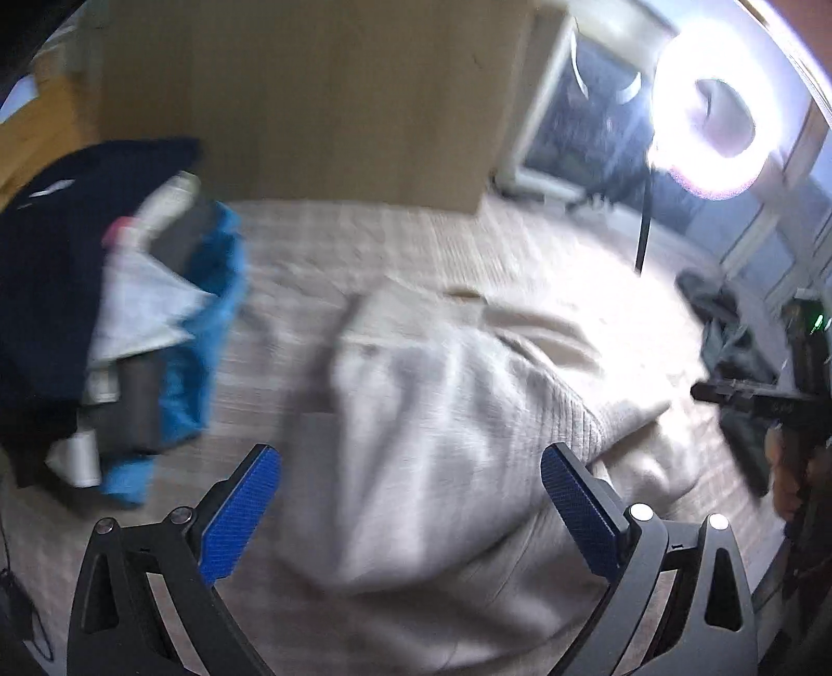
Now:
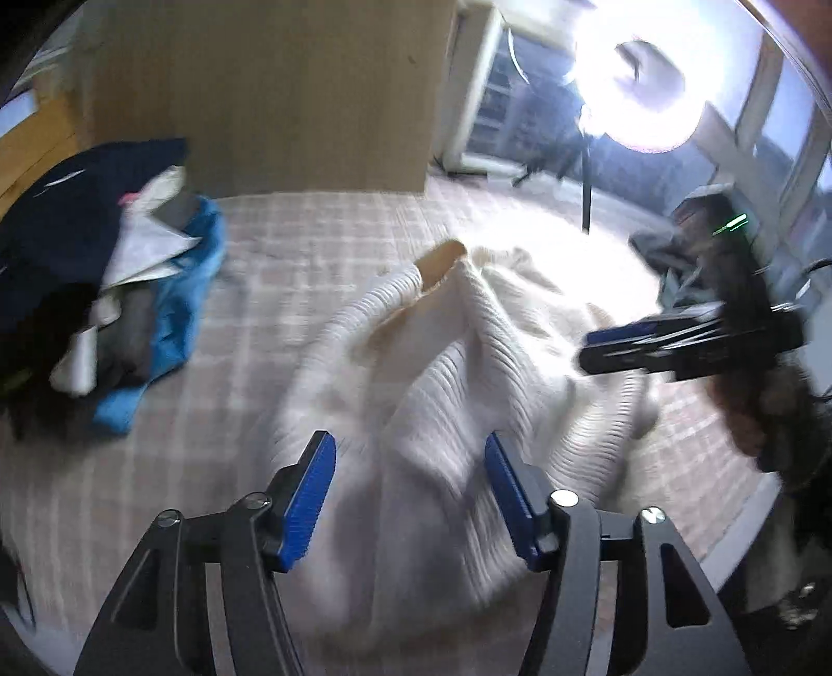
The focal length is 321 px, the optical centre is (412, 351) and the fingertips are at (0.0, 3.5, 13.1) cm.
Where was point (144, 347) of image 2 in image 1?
[151, 413]
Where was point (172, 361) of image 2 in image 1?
[187, 429]
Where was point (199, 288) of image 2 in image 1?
[215, 337]
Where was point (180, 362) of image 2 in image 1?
[195, 432]
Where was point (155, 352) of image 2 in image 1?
[165, 417]
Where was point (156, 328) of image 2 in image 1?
[165, 384]
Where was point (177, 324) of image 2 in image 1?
[189, 381]
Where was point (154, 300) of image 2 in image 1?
[160, 355]
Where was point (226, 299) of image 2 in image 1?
[248, 348]
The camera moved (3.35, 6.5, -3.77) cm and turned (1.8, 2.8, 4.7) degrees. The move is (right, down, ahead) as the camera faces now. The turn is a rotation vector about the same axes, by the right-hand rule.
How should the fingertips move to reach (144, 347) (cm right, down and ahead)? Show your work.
Match in image 1: (151, 413)
Lens distortion: too large to triangulate
Depth by eye ~ 18.7 cm
Right of the camera ~ -21.2 cm
Down from the camera ~ -0.3 cm
Offset = (right, down, depth) - fingertips = (-21.2, -0.3, 18.7) - (0.0, 3.5, 13.1) = (-21.2, -3.8, 5.6) cm
Is that point where the fingertips would close? no
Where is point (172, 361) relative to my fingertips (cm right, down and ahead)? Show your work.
Match in image 1: (187, 429)
Lens distortion: too large to triangulate
Depth by eye ~ 20.9 cm
Right of the camera ~ -19.6 cm
Down from the camera ~ 0.9 cm
Offset = (right, down, depth) - fingertips = (-19.6, 0.9, 20.9) - (0.0, 3.5, 13.1) = (-19.6, -2.6, 7.8) cm
Is that point where the fingertips would close? no
